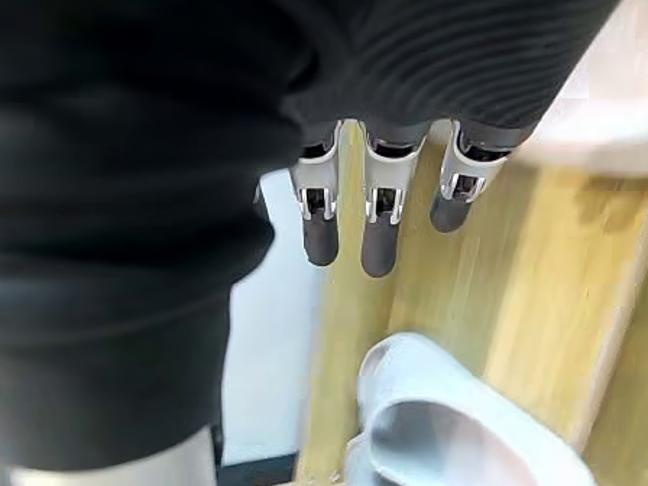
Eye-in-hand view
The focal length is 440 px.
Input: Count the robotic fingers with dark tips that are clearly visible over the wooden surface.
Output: Three robotic fingers with dark tips are clearly visible.
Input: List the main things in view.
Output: In view are a robotic hand with a black covering, a light wooden surface, and a smooth white object with a rounded opening.
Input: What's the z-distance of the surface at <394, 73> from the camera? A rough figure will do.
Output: The distance between the camera and the surface at <394, 73> comes out to 6cm.
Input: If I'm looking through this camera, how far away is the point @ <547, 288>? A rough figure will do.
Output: In this image, the depth of the point @ <547, 288> is roughly 25cm.
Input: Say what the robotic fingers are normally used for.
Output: They are normally used for gripping and holding objects.
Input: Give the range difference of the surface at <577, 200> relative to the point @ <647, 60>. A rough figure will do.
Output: Along the optical axis, the surface at <577, 200> is offset behind the point @ <647, 60> by 6cm.
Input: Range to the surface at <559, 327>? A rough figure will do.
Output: Measured from the camera, the surface at <559, 327> is 24cm away.
